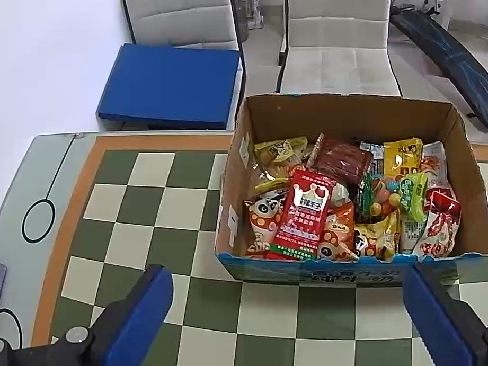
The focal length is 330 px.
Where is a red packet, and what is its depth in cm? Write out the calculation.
Pixel: (309, 197)
Opposite edges: (283, 212), (324, 224)
Size in pixels = √((324 - 283)² + (224 - 212)²) = 43 px
True size ≈ 5.7 cm
Distance = focal length · true size / size in pixels = 330 · 5.7 / 43 = 43.7 cm
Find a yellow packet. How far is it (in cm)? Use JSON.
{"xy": [403, 154], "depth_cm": 49.8}
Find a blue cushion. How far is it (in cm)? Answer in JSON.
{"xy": [176, 88], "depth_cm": 98.9}
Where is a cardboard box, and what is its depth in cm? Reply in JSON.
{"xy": [267, 116], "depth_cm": 51.5}
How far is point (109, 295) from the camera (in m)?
0.437
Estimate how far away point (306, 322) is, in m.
0.413
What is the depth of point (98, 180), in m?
0.558
